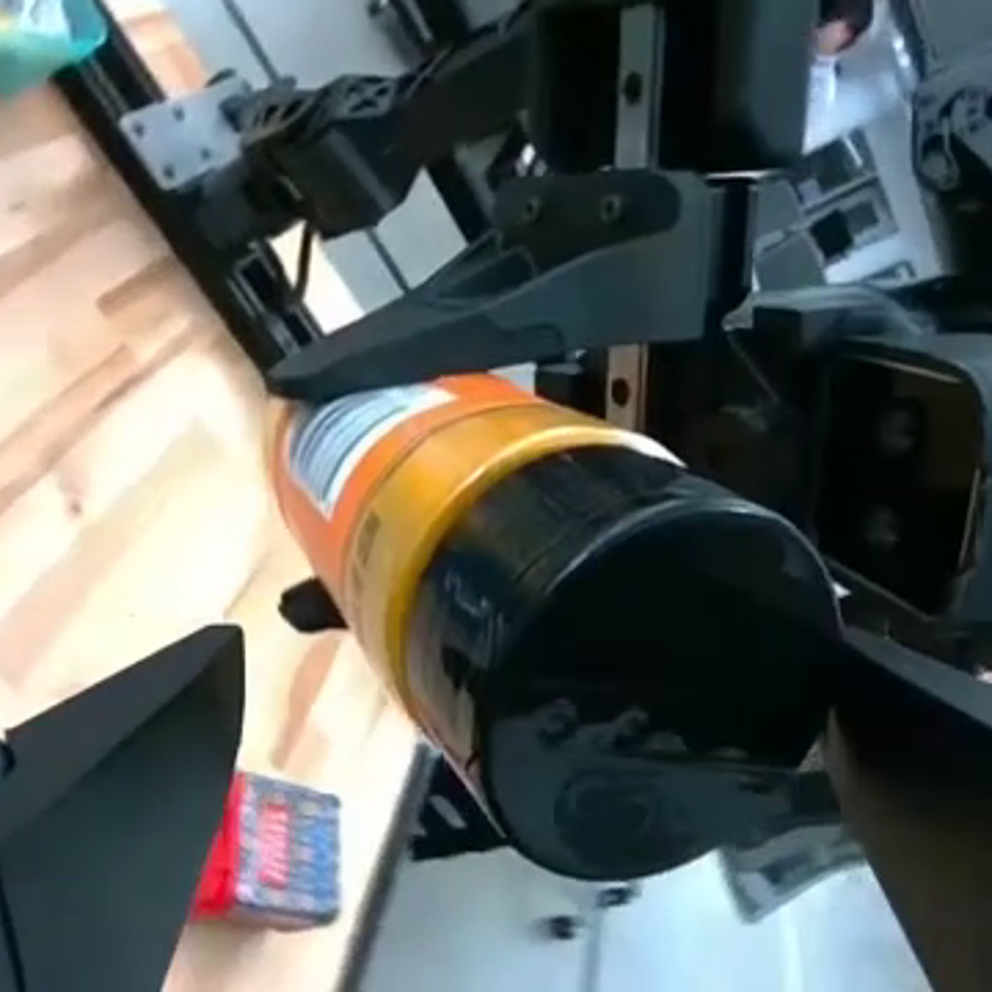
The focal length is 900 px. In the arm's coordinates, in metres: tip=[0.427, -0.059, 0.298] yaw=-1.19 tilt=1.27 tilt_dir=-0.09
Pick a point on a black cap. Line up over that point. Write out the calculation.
Black cap: at (651, 676)
Going straight down, the gripper lands at: (533, 660)
Offset right in the picture ≈ -0.010 m, after correcting for the viewing angle (in raw pixels, the point is right of the landing spot)
Offset up in the picture ≈ -0.012 m
Picture right, in the arm's axes = (cos(yaw), sin(yaw)) = (cos(-1.19), sin(-1.19)) = (0.372, -0.928)
Picture up, in the arm's axes = (-sin(yaw), cos(yaw)) = (0.928, 0.372)
Move = offset right * picture right + offset up * picture up = -0.010 * (0.372, -0.928) + (-0.012) * (0.928, 0.372) = (-0.015, 0.005) m
Target = tip + move = (0.427, -0.059) + (-0.015, 0.005) = (0.412, -0.054) m
Distance to move = sqrt((-0.015)^2 + 0.005^2) = 0.016 m
Lined up to begin with (within 0.02 m)? 0.016 < 0.02, so yes
